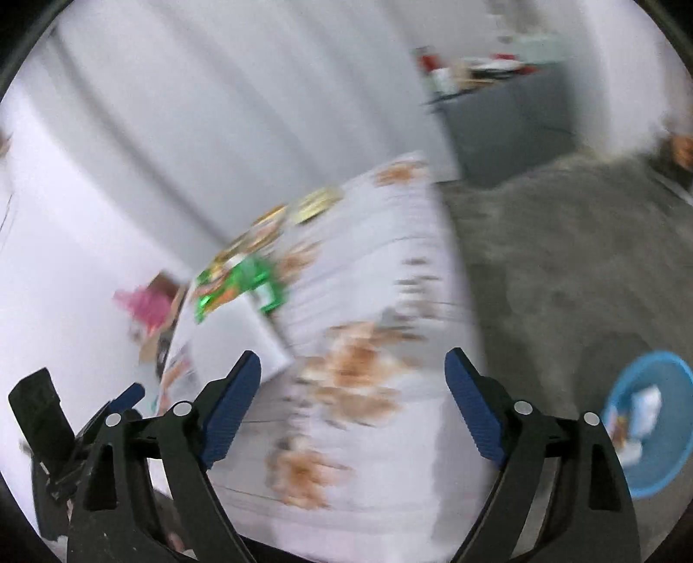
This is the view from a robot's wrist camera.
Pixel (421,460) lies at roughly 174 mm from the camera.
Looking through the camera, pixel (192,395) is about 271 mm away.
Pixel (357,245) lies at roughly 365 mm from the camera.
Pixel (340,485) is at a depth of 188 mm.
